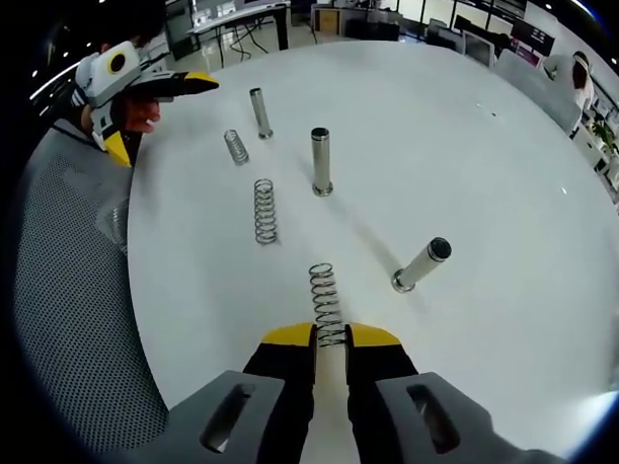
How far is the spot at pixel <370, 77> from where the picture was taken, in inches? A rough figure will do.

12 inches

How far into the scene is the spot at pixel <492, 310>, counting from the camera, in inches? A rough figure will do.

4 inches

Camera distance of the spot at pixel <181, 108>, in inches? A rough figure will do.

12 inches

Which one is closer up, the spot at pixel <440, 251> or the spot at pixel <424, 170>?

The spot at pixel <440, 251>

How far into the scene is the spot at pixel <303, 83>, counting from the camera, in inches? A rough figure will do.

12 inches

